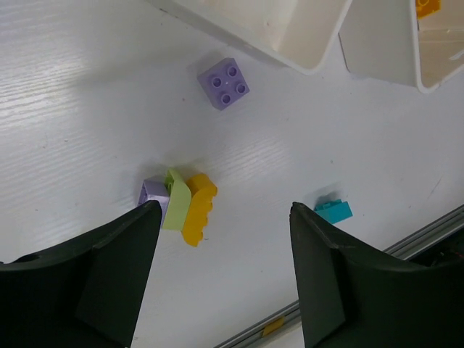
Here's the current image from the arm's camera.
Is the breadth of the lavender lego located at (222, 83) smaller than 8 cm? yes
